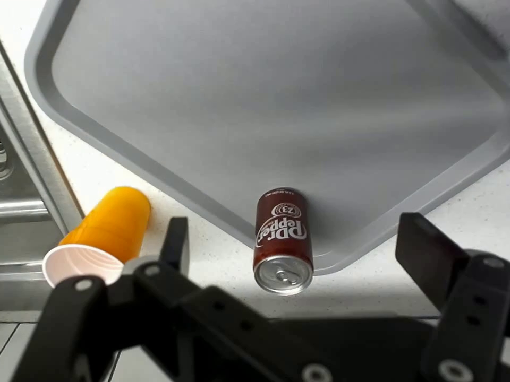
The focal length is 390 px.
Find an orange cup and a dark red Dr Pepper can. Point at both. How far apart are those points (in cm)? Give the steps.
Orange cup: at (116, 217), depth ≈ 40.2 cm
Dark red Dr Pepper can: at (283, 225), depth ≈ 37.4 cm
Difference in the image plane ≈ 16.9 cm
Depth difference = 40.2 - 37.4 = 2.8 cm
Distance = sqrt(difference in the image plane^2 + depth difference^2) = sqrt(16.9^2 + 2.8^2) = 17.1 cm
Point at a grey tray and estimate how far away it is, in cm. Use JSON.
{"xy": [280, 95], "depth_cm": 36.7}
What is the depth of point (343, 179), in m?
0.41
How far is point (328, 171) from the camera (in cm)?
40.9
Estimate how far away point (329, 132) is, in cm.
38.3
